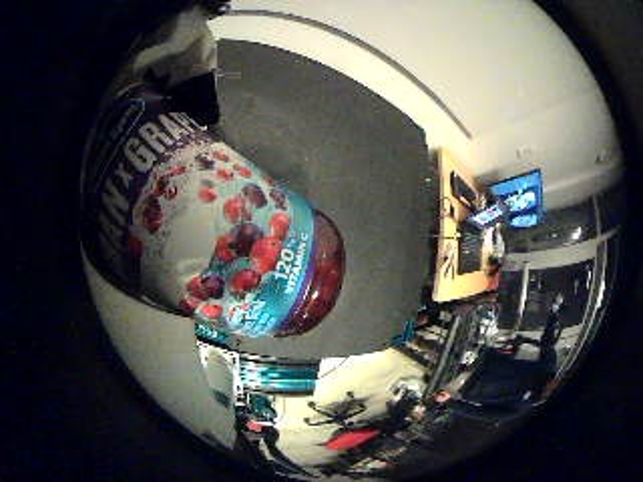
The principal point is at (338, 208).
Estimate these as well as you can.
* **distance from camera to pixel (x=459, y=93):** 17.9 in
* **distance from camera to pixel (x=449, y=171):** 27.3 in
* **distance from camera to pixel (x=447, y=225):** 23.5 in
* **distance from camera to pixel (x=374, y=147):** 18.8 in
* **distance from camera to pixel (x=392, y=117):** 22.9 in
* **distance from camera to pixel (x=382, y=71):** 19.3 in
